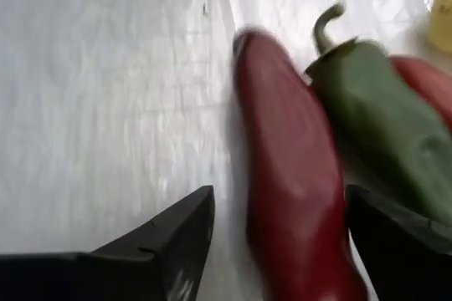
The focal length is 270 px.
If the green pepper located at (393, 128) slid steadily rightward across the picture while the long dark red pepper located at (296, 227) stayed put, would their side-to-side gap shrink at first?
no

If the image were wrongly displayed as its mirror image, which way would one look from the green pepper located at (393, 128) to find the long dark red pepper located at (296, 227), left or right?
right

